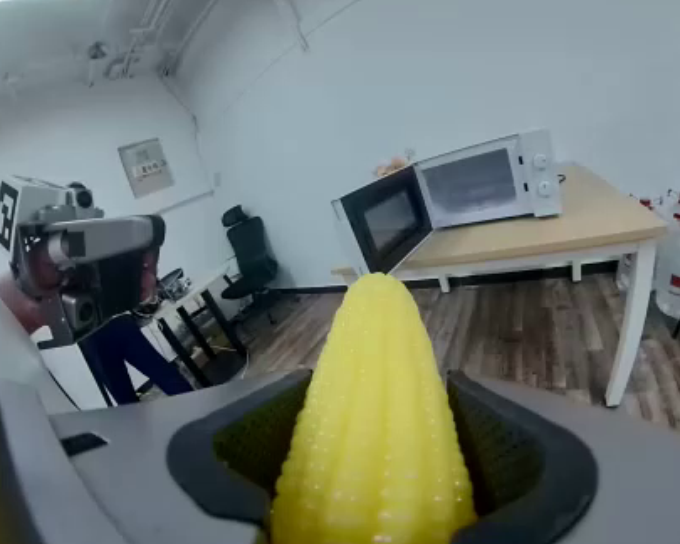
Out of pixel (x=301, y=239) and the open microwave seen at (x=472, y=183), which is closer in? The open microwave seen at (x=472, y=183)
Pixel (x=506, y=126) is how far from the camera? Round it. 42 inches
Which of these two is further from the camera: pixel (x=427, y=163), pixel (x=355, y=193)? Pixel (x=427, y=163)
